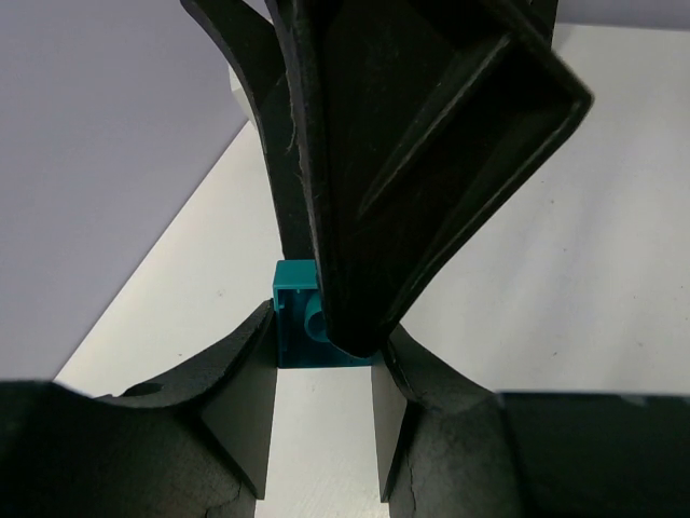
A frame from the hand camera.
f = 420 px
Prompt: Is the spot at pixel (x=237, y=334) more in the foreground than the spot at pixel (x=524, y=474)? Yes or no?
Response: no

Prompt: Length of the straight line joining the spot at pixel (x=658, y=185) and the spot at pixel (x=446, y=299)?
Response: about 9.5 inches

Prompt: What is the distance between the camera and the spot at pixel (x=433, y=297)?
Response: about 16.9 inches

